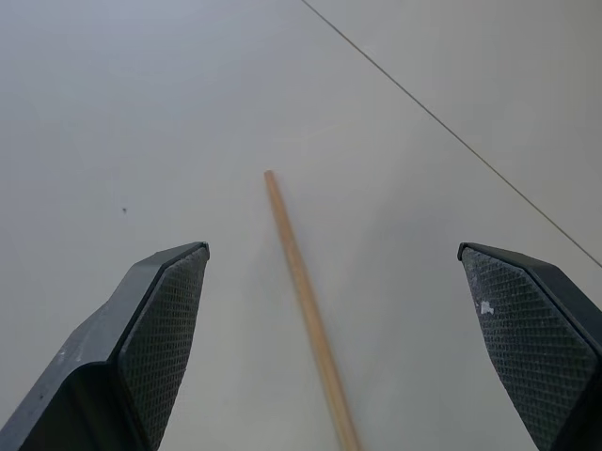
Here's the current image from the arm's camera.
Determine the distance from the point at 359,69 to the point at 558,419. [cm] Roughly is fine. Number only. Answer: 21
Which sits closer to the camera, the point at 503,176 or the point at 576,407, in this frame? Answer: point at 576,407
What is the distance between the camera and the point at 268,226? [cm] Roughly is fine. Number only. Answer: 18
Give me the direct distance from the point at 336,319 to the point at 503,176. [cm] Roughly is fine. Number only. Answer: 15
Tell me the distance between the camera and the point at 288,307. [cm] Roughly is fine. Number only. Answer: 17
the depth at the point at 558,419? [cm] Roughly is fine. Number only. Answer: 6
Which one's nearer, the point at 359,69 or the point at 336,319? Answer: point at 336,319
